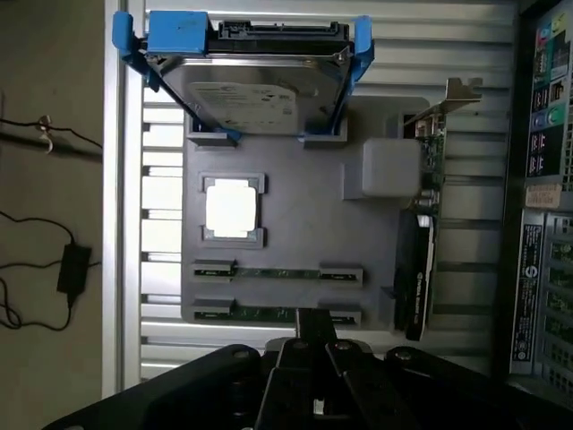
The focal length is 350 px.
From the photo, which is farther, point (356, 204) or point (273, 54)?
point (356, 204)

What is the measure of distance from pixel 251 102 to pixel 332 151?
0.362ft

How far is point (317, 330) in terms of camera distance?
0.424 feet

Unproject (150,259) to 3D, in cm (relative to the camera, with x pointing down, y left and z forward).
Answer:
(3.8, 12.7, 33.1)

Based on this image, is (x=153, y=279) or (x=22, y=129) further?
(x=22, y=129)

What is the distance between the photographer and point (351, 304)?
0.313 meters

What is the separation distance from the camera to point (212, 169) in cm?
31.2

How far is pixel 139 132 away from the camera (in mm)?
323

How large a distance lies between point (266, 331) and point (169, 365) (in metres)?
0.099

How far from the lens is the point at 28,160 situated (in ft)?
3.997

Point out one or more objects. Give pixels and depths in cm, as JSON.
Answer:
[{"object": "upright expansion card", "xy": [415, 269], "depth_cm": 24.1}, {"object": "silver hard drive", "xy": [241, 89], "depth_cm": 19.6}, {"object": "ram", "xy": [277, 272], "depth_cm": 31.4}, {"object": "gray parts holder", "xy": [303, 216], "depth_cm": 31.1}, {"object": "processor chip", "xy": [232, 208], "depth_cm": 29.9}]

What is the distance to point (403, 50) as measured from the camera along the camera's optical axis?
12.26 inches

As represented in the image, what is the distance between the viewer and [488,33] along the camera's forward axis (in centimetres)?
30.8

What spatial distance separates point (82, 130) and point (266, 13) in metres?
1.134

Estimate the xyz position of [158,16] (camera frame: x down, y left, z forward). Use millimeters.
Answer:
(-91, 57, 157)

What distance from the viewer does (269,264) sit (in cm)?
31.4

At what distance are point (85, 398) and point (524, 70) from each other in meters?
1.533

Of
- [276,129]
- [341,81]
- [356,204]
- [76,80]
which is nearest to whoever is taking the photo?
[341,81]
